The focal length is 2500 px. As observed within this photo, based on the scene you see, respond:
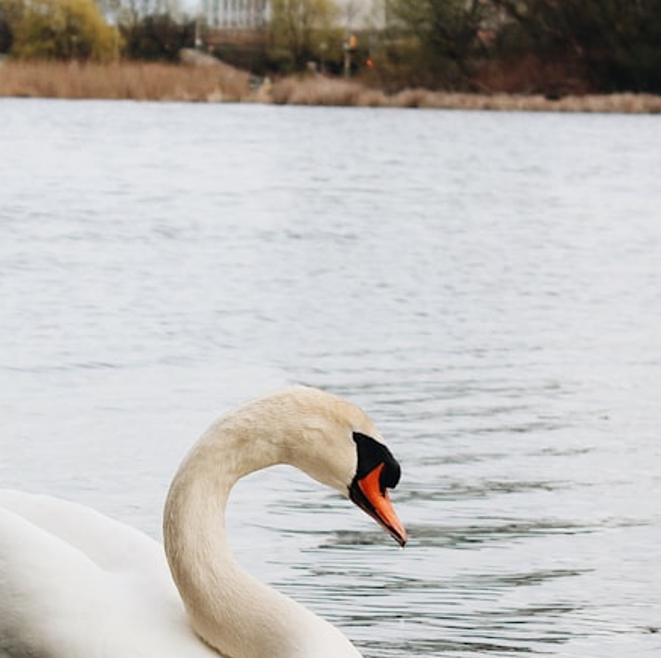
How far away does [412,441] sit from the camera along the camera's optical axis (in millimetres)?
10486

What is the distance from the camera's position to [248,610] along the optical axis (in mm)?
5699

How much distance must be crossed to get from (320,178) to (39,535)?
29445 mm

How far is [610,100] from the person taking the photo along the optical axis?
77433mm

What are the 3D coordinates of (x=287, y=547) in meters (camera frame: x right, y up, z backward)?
(-0.14, -0.71, -8.22)

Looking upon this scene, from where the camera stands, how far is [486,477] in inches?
373

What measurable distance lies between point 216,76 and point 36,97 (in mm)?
8061

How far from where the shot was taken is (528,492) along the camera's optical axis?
9.18 meters

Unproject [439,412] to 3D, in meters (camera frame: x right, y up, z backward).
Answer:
(0.50, -0.38, -11.41)

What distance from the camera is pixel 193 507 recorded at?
575 cm

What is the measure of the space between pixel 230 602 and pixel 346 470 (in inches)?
15.8

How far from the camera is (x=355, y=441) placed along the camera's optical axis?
5.63 m

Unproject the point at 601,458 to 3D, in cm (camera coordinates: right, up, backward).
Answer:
(109, -52, -1005)

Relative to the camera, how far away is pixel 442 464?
32.3 ft

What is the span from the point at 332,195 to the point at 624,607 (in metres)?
23.7

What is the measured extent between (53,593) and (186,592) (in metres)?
0.30

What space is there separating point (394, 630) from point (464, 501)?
2.07 metres

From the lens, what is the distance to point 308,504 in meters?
9.19
